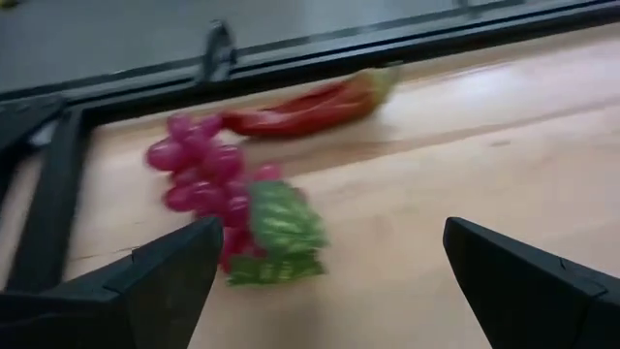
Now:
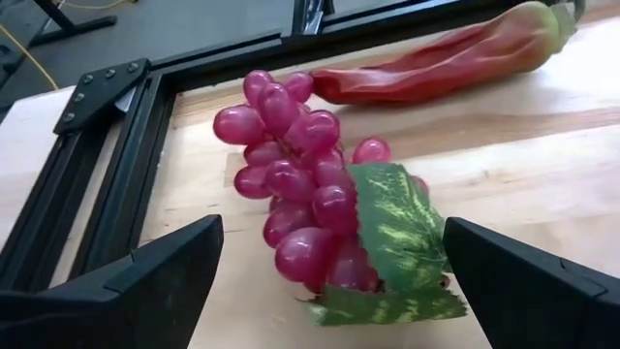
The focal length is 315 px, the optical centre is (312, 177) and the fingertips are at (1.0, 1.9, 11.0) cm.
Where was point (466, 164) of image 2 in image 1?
[336, 177]
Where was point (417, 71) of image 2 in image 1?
[299, 112]
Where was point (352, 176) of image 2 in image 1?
[252, 191]
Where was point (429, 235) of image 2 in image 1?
[302, 224]
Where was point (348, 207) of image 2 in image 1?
[250, 211]
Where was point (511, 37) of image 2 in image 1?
[357, 91]
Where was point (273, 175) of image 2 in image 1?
[194, 193]
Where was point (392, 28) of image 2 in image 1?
[284, 77]
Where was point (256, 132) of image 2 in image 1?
[179, 161]
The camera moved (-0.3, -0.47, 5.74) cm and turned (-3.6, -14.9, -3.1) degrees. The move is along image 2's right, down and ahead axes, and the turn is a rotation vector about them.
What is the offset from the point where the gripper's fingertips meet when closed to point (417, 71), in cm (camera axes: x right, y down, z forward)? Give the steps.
Same point in image 1: (299, 112)
Lens distortion: small
Corrected for the turn = (299, 112) rotated by (3.6, 14.9, 3.1) degrees = (387, 91)
Disparity in x = 387 - 417 = -30 px
Pixels from centre = 387 - 312 = 75 px
Depth = (focal length * move right - pixels from centre * move ahead) / disparity = (315 * (-0.3) - 75 * 5.74) / (-30) = (-94.5 - 430.5) / (-30) = -525 / (-30) = 17.5 cm
Right of the camera = (x - centre x) * depth / focal length = (417 - 312) * 17.5 / 315 = 5.8 cm
Down from the camera = (y - centre y) * depth / focal length = (71 - 177) * 17.5 / 315 = -5.9 cm
Offset = (right, down, depth) - fingertips = (5.8, -5.9, 17.5) - (1.0, 1.9, 11.0) = (4.8, -7.8, 6.5) cm
If I closed now, would that point be between the fingertips? no
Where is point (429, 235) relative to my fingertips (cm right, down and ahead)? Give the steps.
Same point in image 1: (302, 224)
Lens distortion: small
Corrected for the turn = (302, 224) rotated by (3.6, 14.9, 3.1) degrees = (383, 206)
Disparity in x = 383 - 429 = -46 px
Pixels from centre = 383 - 312 = 71 px
Depth = (focal length * move right - pixels from centre * move ahead) / disparity = (315 * (-0.3) - 71 * 5.74) / (-46) = (-94.5 - 407.54) / (-46) = -502.04 / (-46) = 10.9 cm
Right of the camera = (x - centre x) * depth / focal length = (429 - 312) * 10.9 / 315 = 4.0 cm
Down from the camera = (y - centre y) * depth / focal length = (235 - 177) * 10.9 / 315 = 2.0 cm
Offset = (right, down, depth) - fingertips = (4.0, 2.0, 10.9) - (1.0, 1.9, 11.0) = (3.0, 0.1, -0.1) cm
If I closed now, would that point be between the fingertips? maybe
